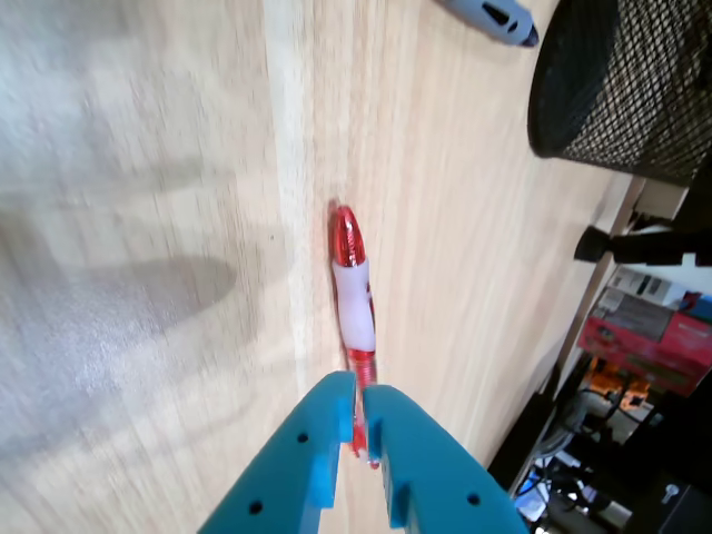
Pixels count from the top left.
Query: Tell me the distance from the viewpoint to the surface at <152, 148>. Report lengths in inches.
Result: Around 3.7 inches
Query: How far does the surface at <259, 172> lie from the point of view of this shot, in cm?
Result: Around 11.4 centimetres
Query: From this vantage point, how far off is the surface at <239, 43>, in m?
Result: Around 0.097 metres
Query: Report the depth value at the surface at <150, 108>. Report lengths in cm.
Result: Around 8.9 centimetres
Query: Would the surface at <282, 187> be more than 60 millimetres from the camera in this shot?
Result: Yes
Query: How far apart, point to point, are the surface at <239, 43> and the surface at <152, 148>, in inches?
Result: Around 1.3 inches
